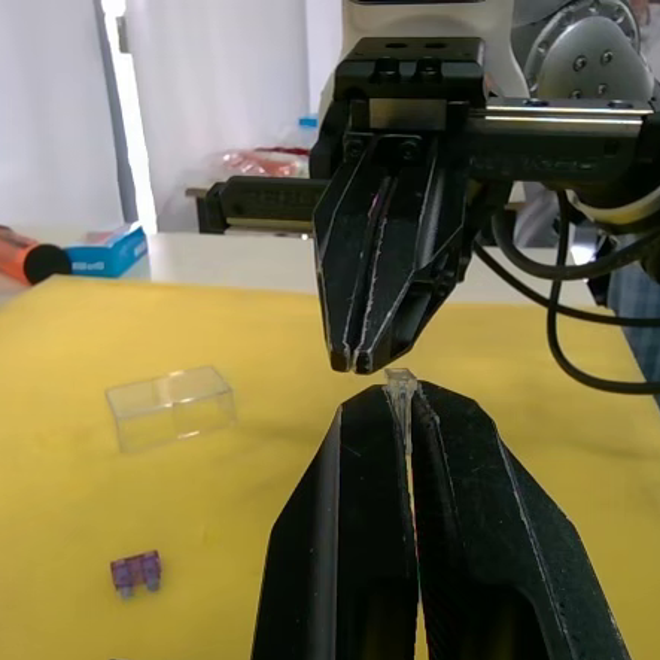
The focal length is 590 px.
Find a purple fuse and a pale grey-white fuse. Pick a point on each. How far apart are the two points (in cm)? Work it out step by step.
Purple fuse: pixel (136, 569), depth: about 23.5 cm
Pale grey-white fuse: pixel (401, 385), depth: about 9.5 cm
Offset across the image: about 12.3 cm
Depth offset = 23.5 - 9.5 = 14.0 cm
Total distance = sqrt(offset across the image^2 + depth offset^2) = sqrt(12.3^2 + 14.0^2) = 18.6 cm
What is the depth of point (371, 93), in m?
0.154
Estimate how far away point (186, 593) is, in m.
0.228
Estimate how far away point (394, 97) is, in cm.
15.3
